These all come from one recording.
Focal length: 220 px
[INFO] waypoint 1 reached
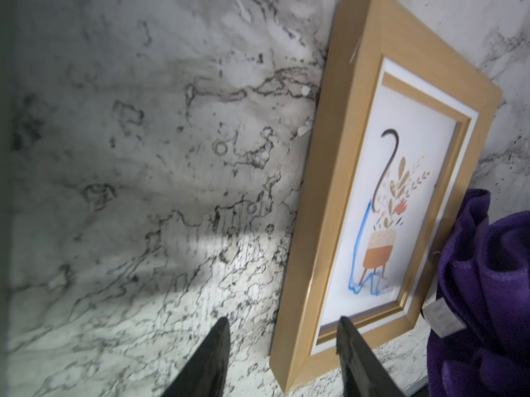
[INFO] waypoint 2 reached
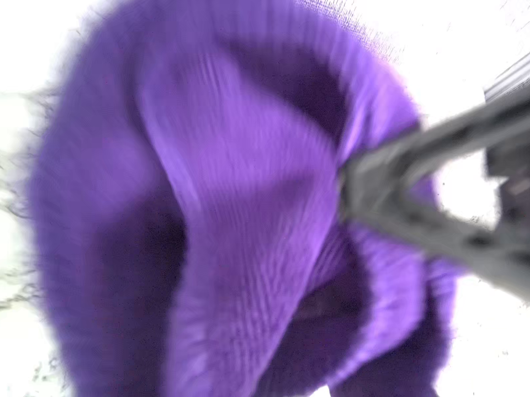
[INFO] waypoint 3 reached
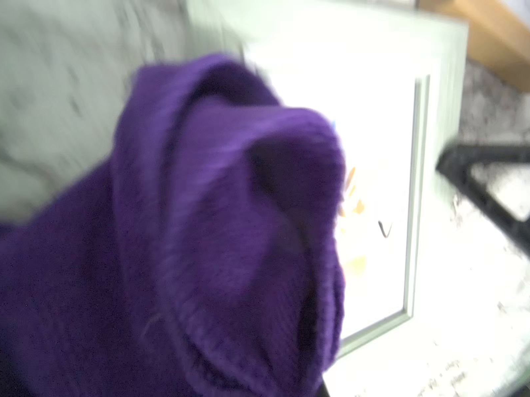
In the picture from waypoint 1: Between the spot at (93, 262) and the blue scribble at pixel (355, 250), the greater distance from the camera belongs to the blue scribble at pixel (355, 250).
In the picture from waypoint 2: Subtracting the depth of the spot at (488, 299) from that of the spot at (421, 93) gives 11.8 centimetres.
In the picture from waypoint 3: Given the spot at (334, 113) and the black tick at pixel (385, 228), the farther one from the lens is the black tick at pixel (385, 228).
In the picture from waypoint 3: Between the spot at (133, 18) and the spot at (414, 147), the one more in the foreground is the spot at (133, 18).
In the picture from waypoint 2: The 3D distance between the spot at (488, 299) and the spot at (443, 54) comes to 48.6 centimetres.
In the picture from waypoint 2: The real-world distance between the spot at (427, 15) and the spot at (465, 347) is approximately 53.9 centimetres.
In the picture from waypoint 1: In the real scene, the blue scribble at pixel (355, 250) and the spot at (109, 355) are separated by 13.3 centimetres, point to point.
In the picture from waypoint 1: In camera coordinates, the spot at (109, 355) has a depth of 10.0 centimetres.
